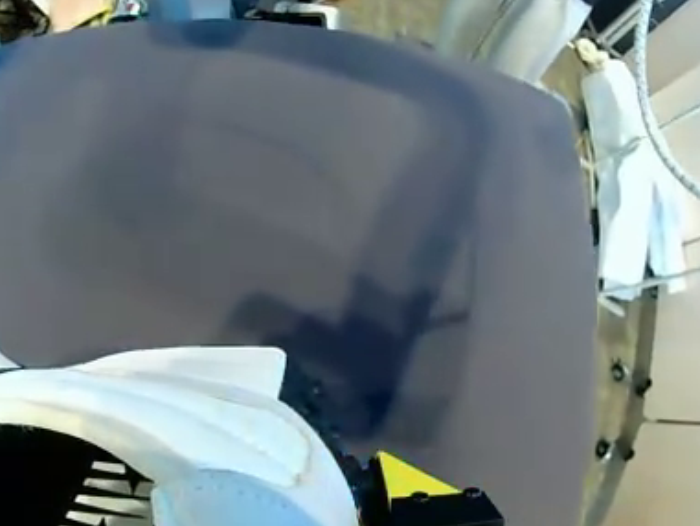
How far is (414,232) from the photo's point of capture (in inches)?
17.73

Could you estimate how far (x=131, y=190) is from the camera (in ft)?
1.292

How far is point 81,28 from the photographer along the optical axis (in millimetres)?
439

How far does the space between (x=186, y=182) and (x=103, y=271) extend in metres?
0.136

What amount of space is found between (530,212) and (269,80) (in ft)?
1.291

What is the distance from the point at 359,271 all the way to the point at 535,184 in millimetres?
303

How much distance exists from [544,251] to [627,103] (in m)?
1.557

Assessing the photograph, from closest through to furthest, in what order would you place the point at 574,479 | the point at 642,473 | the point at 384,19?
the point at 574,479 < the point at 642,473 < the point at 384,19

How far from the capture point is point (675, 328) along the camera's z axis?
1.246 metres

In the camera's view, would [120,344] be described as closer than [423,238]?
Yes

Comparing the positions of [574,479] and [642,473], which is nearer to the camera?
[574,479]

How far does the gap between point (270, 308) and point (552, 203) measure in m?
0.420

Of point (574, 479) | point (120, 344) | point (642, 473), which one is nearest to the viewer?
point (120, 344)

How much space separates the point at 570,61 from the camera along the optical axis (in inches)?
72.98

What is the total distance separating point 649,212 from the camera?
4.283ft

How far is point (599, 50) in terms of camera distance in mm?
1903

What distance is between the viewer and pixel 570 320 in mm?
471

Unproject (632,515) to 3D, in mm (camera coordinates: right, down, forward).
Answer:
(1142, 952, 982)

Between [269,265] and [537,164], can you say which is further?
[537,164]

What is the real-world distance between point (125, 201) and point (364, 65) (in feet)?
1.193

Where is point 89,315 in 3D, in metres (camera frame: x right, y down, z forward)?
(-0.282, 0.049, 0.349)

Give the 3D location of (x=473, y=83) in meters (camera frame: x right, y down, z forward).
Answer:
(0.190, -0.284, 0.542)

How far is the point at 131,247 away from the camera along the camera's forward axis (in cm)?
37.8
